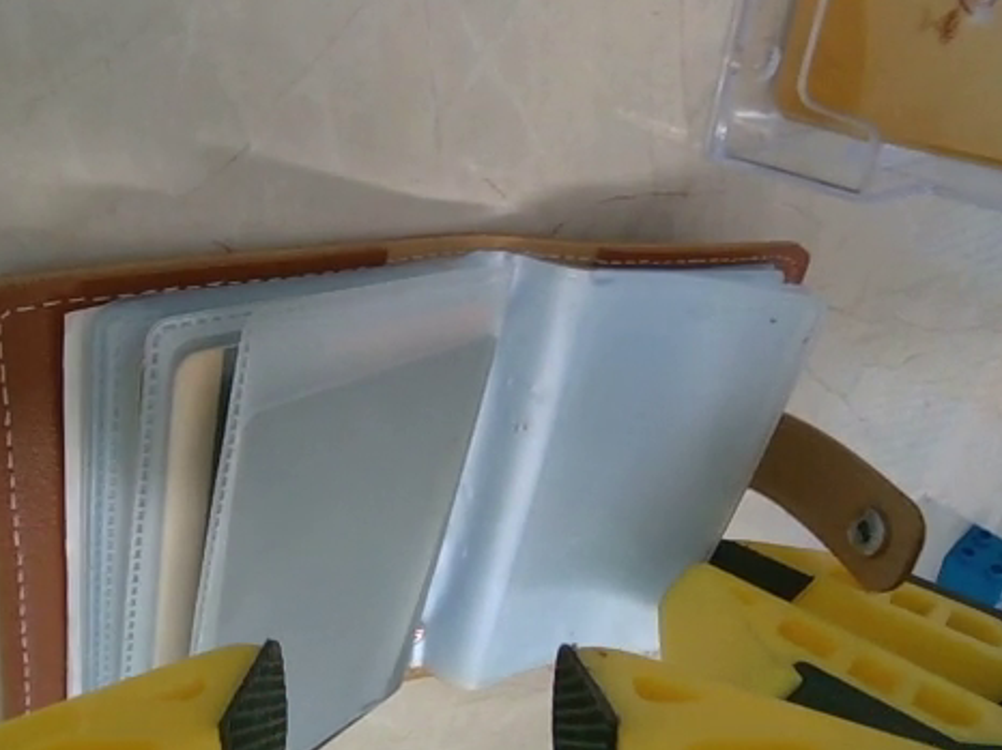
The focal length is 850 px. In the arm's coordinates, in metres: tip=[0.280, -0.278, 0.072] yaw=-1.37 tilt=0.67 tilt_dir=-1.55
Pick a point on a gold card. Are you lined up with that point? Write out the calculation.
Gold card: pixel (957, 33)
Spot straight below the gripper: (245, 502)
Error right in the picture ≈ 0.133 m
Error up in the picture ≈ 0.051 m
Picture right, in the arm's axes = (cos(yaw), sin(yaw)) = (cos(-1.37), sin(-1.37)) = (0.199, -0.980)
Picture up, in the arm's axes = (-sin(yaw), cos(yaw)) = (0.980, 0.199)
Move = error right × picture right + error up × picture up = 0.133 × (0.199, -0.980) + 0.051 × (0.980, 0.199) = (0.076, -0.120) m
Goal = tip + move = (0.280, -0.278) + (0.076, -0.120) = (0.356, -0.398) m
Distance to move = √(0.076² + (-0.120)²) = 0.142 m
Lined up (within 0.02 m)? 0.142 ≥ 0.02, so no
